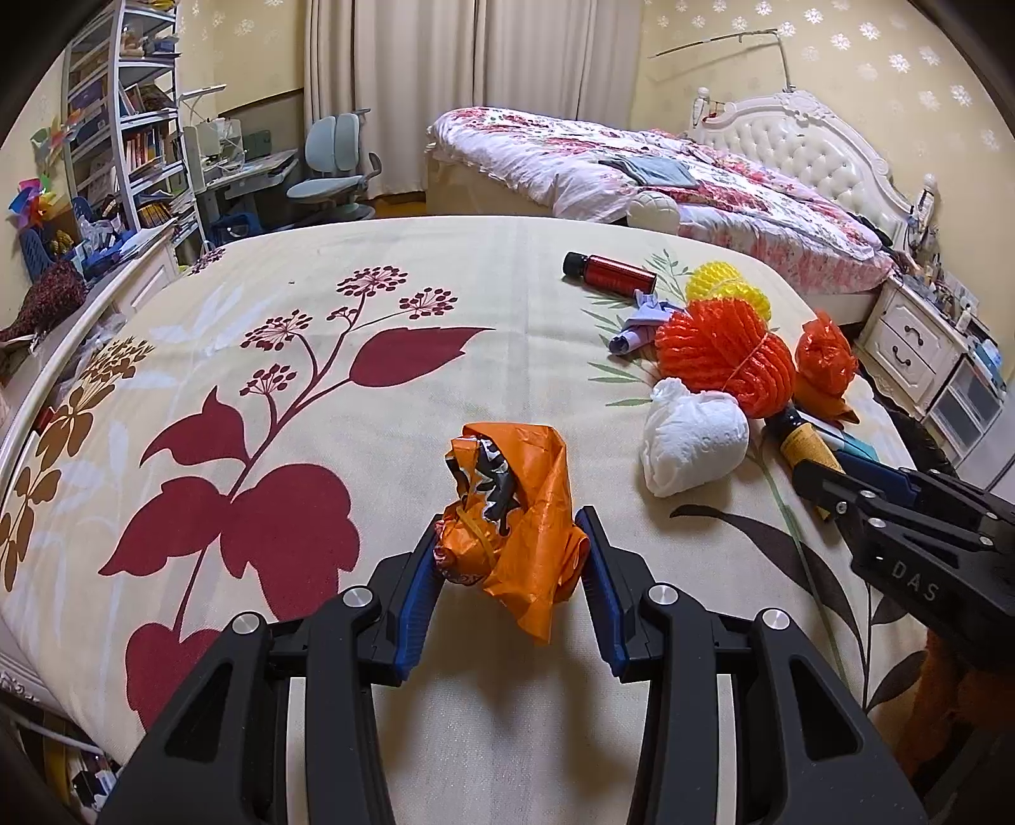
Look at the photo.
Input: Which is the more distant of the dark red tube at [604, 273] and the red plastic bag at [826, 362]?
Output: dark red tube
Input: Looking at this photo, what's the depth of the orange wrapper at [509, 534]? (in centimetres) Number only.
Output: 9.6
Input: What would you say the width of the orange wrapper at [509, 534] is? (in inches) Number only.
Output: 1.5
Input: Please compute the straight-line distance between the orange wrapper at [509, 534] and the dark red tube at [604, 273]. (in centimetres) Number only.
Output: 23.2
